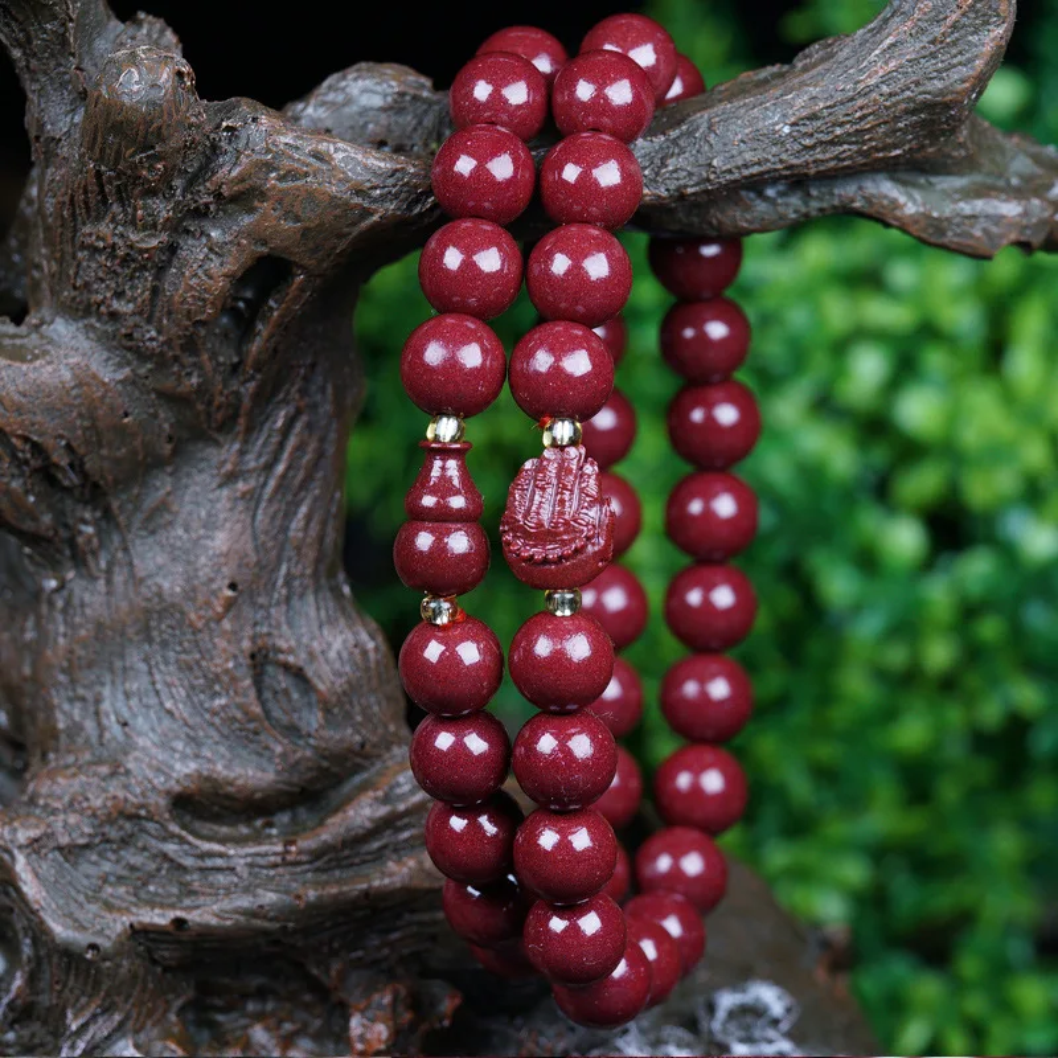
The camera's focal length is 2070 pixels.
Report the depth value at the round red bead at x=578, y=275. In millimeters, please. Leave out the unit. 161
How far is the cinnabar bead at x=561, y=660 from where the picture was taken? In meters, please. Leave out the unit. 0.158
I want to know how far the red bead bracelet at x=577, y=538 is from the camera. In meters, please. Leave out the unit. 0.158
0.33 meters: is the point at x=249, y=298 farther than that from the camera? No
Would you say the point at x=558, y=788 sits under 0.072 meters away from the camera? No
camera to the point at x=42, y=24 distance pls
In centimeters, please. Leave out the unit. 16.9
